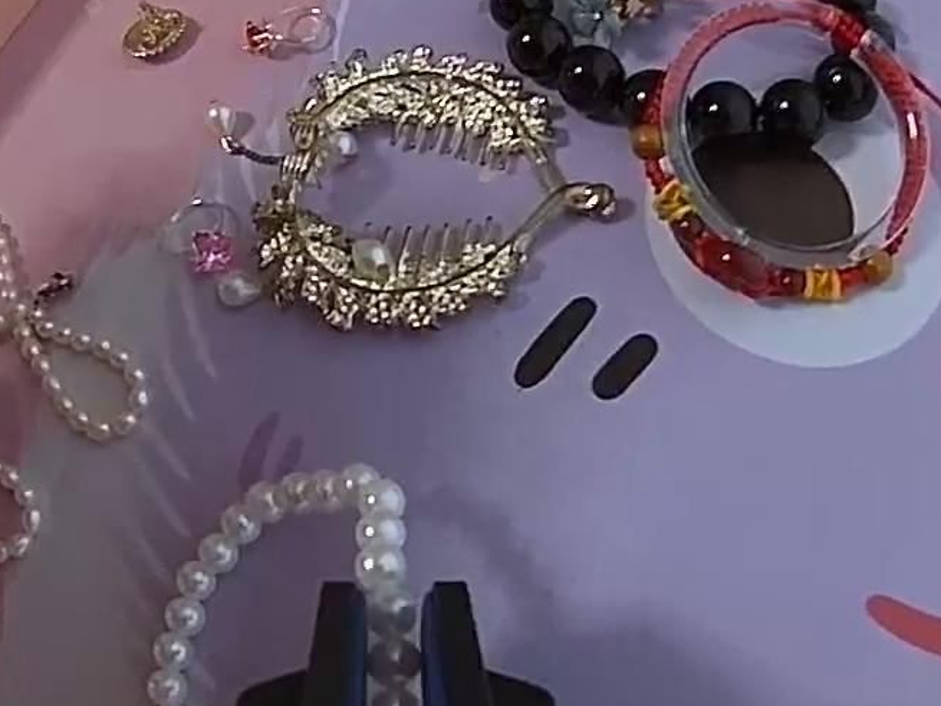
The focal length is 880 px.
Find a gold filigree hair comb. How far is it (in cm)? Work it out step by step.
Position in the image: (477, 111)
Endpoints: (257, 243), (551, 126)
Size in pixels = √((551 − 257)² + (243 − 126)²) = 316 px
True size ≈ 6.9 cm
Depth = focal length × true size / size in pixels = 880 × 6.9 / 316 = 19.2 cm
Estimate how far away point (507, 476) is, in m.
0.163
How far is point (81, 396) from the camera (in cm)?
19.4
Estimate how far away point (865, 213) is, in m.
0.163
